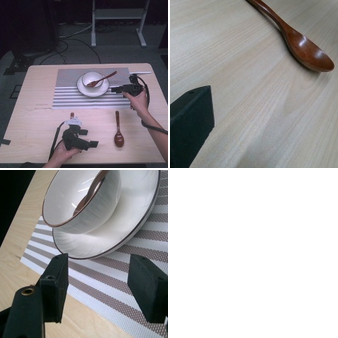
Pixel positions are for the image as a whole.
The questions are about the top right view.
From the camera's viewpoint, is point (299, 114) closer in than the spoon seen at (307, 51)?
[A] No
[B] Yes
B
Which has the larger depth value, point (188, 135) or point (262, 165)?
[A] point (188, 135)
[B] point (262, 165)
B
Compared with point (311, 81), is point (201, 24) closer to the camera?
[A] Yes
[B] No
A
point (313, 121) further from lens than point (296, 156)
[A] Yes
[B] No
A
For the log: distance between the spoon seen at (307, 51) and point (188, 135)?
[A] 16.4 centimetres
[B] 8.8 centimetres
A
